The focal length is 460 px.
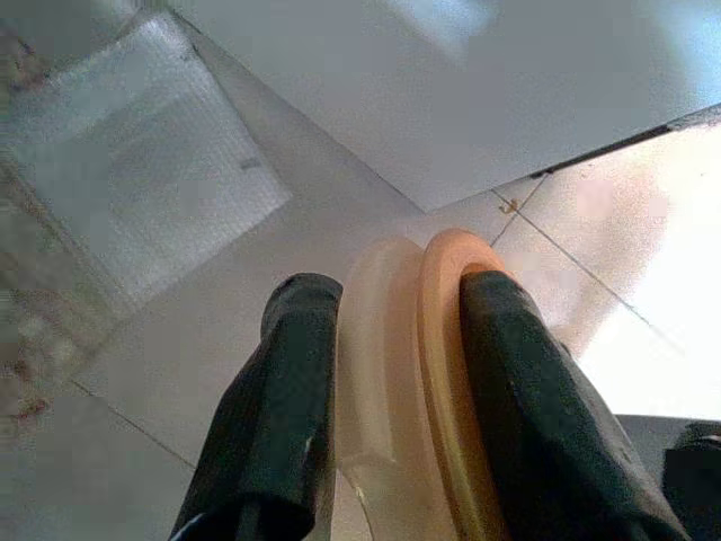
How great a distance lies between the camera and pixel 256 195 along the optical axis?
2.127 ft

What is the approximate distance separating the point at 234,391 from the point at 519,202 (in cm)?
63.5

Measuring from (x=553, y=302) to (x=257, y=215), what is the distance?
441 mm

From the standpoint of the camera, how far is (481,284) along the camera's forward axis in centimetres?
8.1

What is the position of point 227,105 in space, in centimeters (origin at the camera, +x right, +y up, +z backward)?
(-18.8, 23.0, -64.2)

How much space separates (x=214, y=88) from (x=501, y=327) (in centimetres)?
66.9

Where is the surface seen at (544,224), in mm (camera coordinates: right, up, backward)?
(259, 64, -647)

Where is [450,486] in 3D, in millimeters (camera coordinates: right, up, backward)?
(12, -29, -60)

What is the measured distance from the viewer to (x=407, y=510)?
6.2 centimetres

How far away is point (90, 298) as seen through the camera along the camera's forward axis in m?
0.634

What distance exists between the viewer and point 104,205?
0.628 m

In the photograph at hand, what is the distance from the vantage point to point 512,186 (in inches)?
25.11

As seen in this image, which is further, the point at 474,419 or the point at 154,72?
the point at 154,72

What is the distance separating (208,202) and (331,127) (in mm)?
200

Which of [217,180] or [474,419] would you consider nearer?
[474,419]

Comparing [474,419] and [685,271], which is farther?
[685,271]

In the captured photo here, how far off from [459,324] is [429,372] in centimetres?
1.3

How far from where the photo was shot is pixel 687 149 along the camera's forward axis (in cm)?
66.7

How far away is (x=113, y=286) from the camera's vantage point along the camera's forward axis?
25.04 inches

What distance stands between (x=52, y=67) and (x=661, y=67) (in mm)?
718

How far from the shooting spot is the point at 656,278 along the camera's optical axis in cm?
67.0
